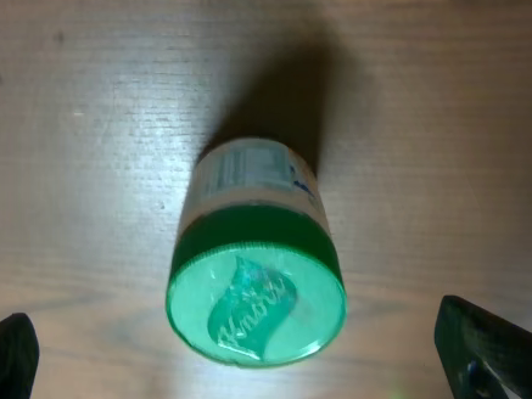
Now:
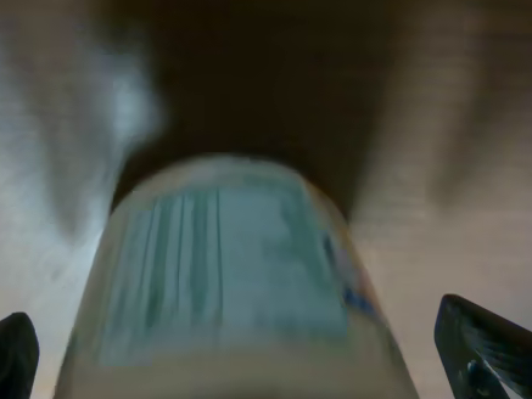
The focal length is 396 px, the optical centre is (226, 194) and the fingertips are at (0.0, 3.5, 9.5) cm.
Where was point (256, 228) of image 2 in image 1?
[263, 164]
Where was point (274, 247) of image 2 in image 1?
[266, 166]
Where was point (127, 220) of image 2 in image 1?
[207, 163]
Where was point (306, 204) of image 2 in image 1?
[286, 155]
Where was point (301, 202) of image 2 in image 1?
[283, 154]
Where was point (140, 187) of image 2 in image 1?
[212, 152]
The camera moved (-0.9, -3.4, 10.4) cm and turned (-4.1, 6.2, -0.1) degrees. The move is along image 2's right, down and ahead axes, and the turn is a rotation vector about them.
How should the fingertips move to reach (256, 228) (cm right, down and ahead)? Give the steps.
In image 1: (263, 164)
Lens distortion: small
Without the rotation = (263, 164) rotated by (4.1, -6.2, 0.1) degrees = (220, 135)
Shift in y = 135 - 228 = -93 px
Pixels from centre = 135 - 194 = -59 px
Depth = (focal length * move down - pixels from centre * move ahead) / shift = (396 * (-3.4) - (-59) * 10.4) / (-93) = (-1346.4 - (-613.6)) / (-93) = -732.8 / (-93) = 7.9 cm
Right of the camera = (x - centre x) * depth / focal length = (256 - 226) * 7.9 / 396 = 0.6 cm
Down from the camera = (y - centre y) * depth / focal length = (228 - 194) * 7.9 / 396 = 0.7 cm
Offset = (right, down, depth) - fingertips = (0.6, 0.7, 7.9) - (0.0, 3.5, 9.5) = (0.6, -2.8, -1.6) cm
Would the fingertips close on that exact spot? no
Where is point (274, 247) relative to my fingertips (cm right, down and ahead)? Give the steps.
In image 1: (266, 166)
Lens distortion: small
Without the rotation = (266, 166) rotated by (4.1, -6.2, 0.1) degrees = (223, 138)
Shift in y = 138 - 247 = -109 px
Pixels from centre = 138 - 194 = -56 px
Depth = (focal length * move down - pixels from centre * move ahead) / shift = (396 * (-3.4) - (-56) * 10.4) / (-109) = (-1346.4 - (-582.4)) / (-109) = -764 / (-109) = 7.0 cm
Right of the camera = (x - centre x) * depth / focal length = (274 - 226) * 7.0 / 396 = 0.8 cm
Down from the camera = (y - centre y) * depth / focal length = (247 - 194) * 7.0 / 396 = 0.9 cm
Offset = (right, down, depth) - fingertips = (0.8, 0.9, 7.0) - (0.0, 3.5, 9.5) = (0.8, -2.6, -2.5) cm
Would the fingertips close on that exact spot? no
